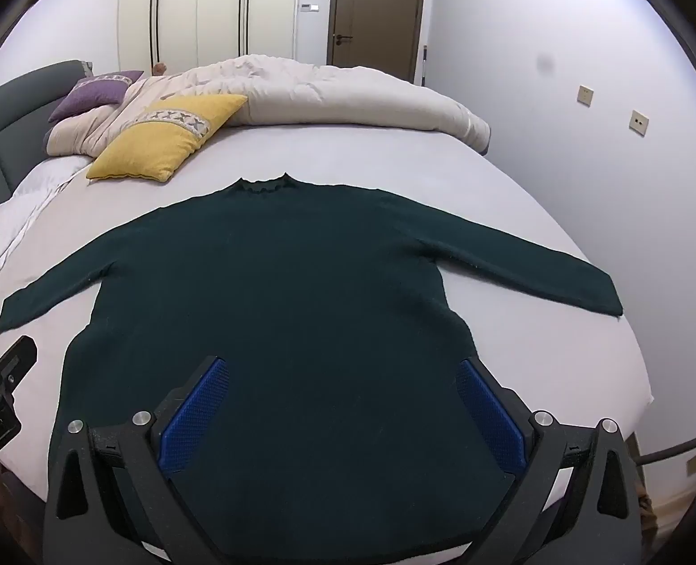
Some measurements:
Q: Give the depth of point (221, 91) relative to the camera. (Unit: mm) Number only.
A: 815
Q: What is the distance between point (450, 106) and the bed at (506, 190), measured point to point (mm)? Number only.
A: 600
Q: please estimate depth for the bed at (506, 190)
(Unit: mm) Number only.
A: 722
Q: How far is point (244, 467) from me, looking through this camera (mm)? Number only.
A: 214
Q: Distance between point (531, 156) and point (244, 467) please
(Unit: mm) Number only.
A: 1745
